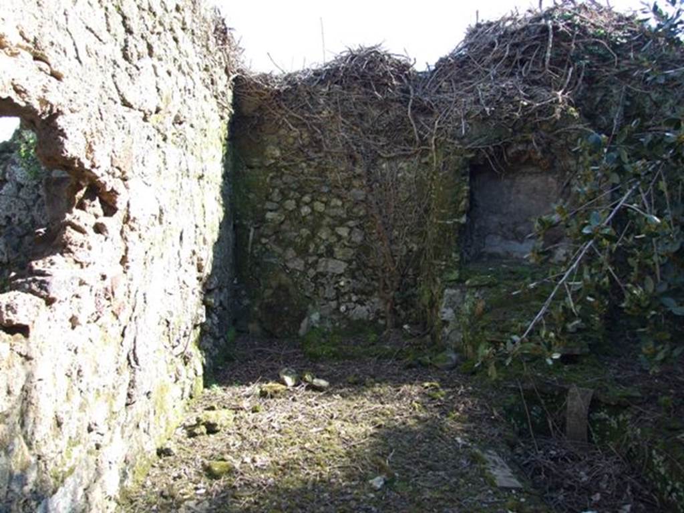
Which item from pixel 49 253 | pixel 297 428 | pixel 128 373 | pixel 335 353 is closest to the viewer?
pixel 49 253

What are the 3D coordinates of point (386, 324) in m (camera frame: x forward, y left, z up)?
(5.36, -0.41, -0.63)

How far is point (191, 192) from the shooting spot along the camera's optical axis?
4.05 meters

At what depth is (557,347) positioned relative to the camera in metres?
2.81

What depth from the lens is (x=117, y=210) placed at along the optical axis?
277 cm

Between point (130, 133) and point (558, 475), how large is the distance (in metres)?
3.02

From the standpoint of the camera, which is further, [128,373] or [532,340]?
[532,340]

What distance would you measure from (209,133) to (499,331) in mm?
2783

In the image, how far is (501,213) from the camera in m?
5.36

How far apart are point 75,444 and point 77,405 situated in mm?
167

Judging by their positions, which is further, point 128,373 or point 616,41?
point 616,41

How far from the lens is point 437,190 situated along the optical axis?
17.2 feet

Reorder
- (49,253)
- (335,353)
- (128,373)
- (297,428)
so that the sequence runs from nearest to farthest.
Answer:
(49,253) < (128,373) < (297,428) < (335,353)

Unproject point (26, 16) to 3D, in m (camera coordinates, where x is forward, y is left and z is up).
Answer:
(2.01, 1.10, 0.84)

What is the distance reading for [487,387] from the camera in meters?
4.08

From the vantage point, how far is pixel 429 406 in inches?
151

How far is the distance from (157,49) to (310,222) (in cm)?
249

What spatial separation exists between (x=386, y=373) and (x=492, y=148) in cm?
223

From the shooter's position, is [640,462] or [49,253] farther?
[640,462]

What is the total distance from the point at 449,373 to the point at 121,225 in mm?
2696

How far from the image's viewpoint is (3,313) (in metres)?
1.93

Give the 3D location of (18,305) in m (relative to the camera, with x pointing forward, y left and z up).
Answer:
(2.00, 1.12, -0.17)

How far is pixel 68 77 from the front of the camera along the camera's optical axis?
90.0 inches
